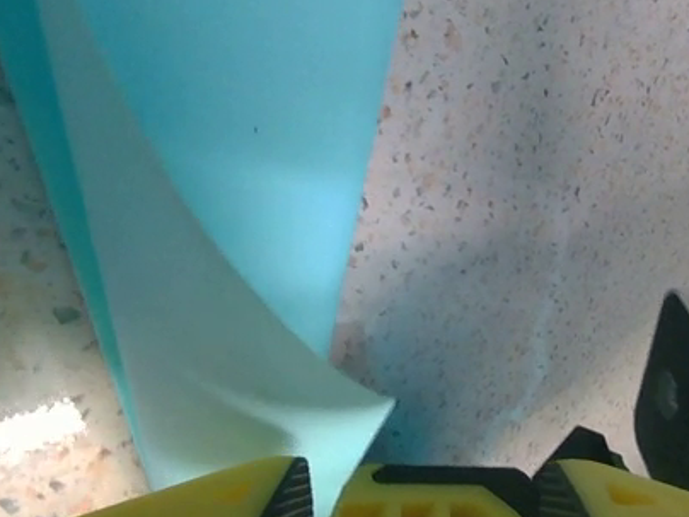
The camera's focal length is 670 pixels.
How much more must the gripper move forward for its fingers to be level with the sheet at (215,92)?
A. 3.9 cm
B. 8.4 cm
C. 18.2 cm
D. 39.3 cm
A

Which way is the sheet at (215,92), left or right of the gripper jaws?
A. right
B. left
B

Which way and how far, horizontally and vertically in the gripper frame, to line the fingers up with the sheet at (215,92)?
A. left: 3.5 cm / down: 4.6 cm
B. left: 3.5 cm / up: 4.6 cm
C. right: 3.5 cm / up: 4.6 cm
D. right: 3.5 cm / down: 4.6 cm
B

